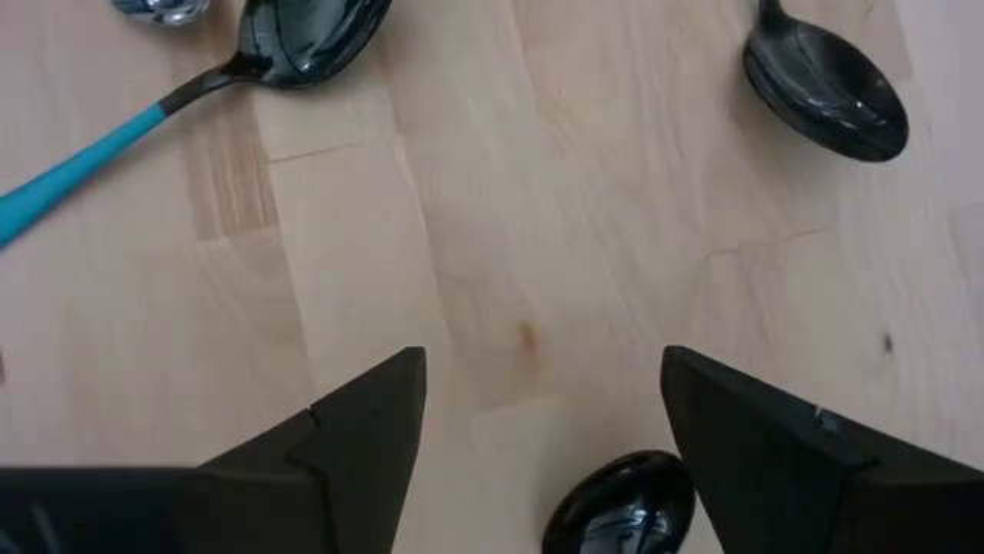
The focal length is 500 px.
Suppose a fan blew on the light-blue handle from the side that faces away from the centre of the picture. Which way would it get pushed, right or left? right
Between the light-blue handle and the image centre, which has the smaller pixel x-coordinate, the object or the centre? the object
